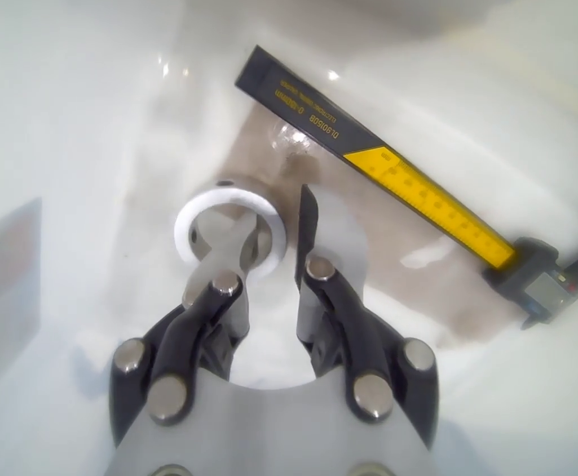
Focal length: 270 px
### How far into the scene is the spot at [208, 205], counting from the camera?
12.0 cm

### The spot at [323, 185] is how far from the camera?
12.3 cm

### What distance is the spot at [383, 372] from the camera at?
6.6 cm

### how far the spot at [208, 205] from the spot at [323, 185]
5.3 cm

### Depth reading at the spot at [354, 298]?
8.3 cm

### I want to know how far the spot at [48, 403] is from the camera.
20.3 cm

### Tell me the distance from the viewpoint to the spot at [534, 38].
10.0 cm

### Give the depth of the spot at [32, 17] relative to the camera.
8.1 cm

